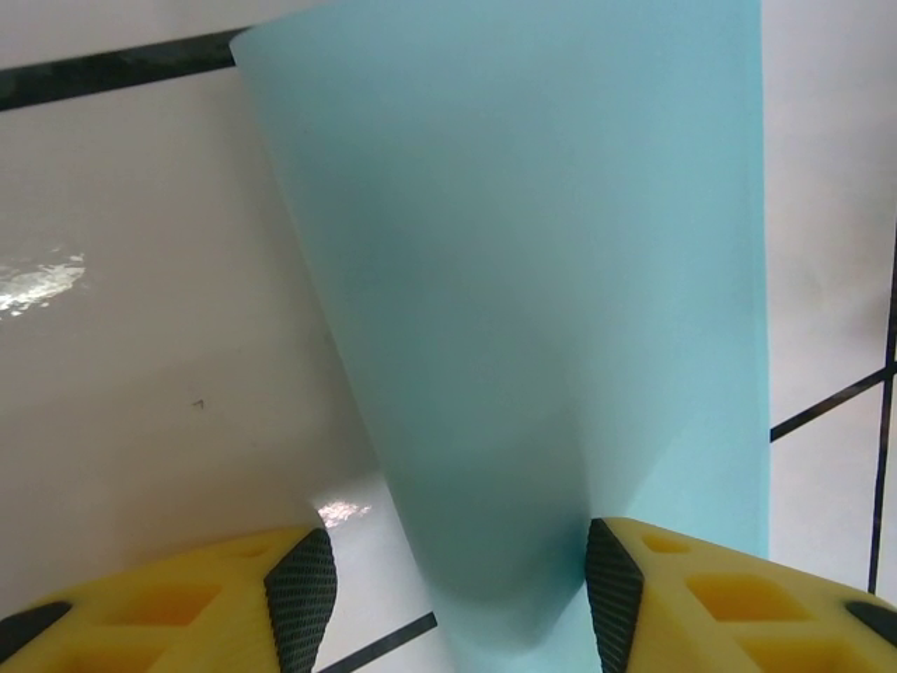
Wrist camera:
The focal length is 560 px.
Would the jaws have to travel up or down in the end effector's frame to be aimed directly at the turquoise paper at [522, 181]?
up
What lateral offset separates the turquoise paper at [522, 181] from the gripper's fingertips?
1.0 centimetres right
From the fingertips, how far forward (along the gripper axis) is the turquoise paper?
about 1.8 centimetres
